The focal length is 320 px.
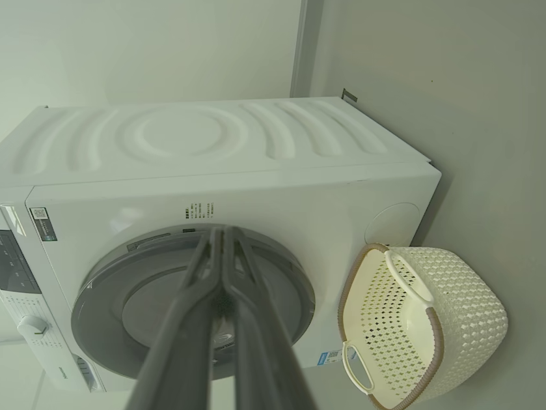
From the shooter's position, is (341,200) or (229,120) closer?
(341,200)

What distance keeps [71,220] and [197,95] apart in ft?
2.183

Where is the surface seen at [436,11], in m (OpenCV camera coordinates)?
(0.302, -0.358, 0.619)

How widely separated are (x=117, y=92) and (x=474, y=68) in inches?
35.88

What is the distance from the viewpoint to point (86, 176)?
0.465 m

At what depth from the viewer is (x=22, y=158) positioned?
0.497 m

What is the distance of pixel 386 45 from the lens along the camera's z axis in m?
0.769

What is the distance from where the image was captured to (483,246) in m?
0.567

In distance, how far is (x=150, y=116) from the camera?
2.212ft

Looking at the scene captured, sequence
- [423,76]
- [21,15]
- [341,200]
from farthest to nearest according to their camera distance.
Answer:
[21,15] > [423,76] > [341,200]

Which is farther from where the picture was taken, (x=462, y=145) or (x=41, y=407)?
(x=41, y=407)

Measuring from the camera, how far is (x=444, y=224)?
0.644 metres

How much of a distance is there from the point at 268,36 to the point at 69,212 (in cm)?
81.5

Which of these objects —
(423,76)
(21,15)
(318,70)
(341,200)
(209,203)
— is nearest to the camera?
(209,203)

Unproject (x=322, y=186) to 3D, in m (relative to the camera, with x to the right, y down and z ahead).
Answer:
(0.079, -0.031, 0.543)

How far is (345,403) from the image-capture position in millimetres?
1103

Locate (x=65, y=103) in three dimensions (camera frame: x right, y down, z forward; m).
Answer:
(-0.654, -0.322, 0.922)

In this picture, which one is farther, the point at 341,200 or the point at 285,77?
the point at 285,77

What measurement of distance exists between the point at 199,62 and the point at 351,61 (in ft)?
1.469

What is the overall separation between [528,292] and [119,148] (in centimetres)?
67.8

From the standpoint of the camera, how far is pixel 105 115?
25.44 inches

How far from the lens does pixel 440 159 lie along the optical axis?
25.31 inches

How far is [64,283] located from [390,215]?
0.595 m
